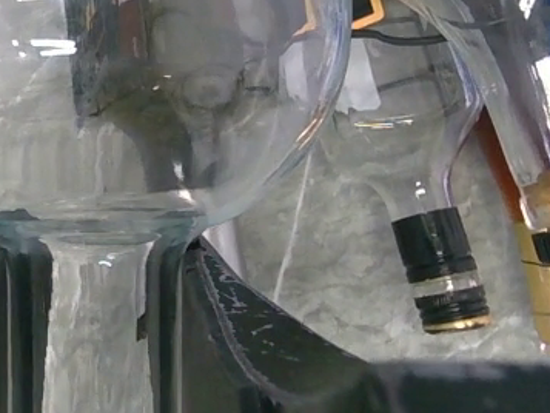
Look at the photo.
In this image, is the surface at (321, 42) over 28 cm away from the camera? No
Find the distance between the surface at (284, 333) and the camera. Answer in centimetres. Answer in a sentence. The depth is 8.9 cm.
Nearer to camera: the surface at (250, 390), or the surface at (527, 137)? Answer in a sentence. That would be the surface at (250, 390).
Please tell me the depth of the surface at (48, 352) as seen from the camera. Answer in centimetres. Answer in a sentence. I'd say 12.3 cm.
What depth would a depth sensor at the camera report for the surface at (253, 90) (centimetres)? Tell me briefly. Roughly 11.5 cm.
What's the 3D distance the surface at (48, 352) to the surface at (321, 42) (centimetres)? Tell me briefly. Around 7.7 cm.
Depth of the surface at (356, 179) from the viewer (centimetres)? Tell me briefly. Close to 34.4 cm.
